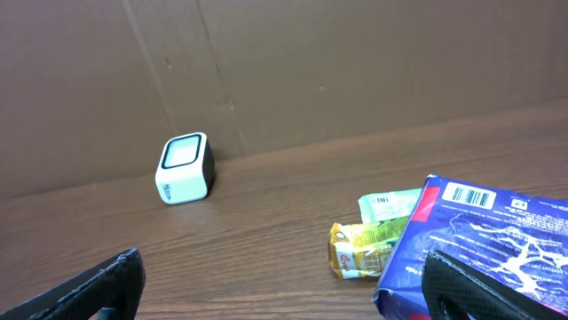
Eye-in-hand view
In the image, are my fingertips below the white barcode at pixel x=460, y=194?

yes

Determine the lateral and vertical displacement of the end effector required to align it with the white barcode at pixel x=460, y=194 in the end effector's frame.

right 13.8 cm; down 4.6 cm

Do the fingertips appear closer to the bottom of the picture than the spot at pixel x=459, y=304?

no

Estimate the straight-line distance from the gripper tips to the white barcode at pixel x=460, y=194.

approx. 18.8 cm

